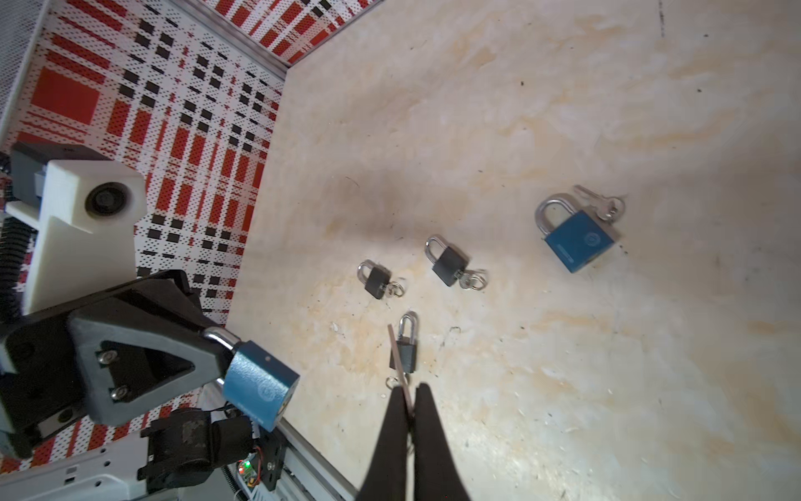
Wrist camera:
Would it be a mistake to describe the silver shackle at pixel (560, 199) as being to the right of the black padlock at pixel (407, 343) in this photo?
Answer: No
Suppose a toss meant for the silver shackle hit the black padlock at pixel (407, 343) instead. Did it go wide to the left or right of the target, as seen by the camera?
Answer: Left
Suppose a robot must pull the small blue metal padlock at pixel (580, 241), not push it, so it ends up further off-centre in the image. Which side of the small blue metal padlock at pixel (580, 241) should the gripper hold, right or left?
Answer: Right
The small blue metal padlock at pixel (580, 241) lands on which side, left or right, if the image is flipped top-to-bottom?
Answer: Right
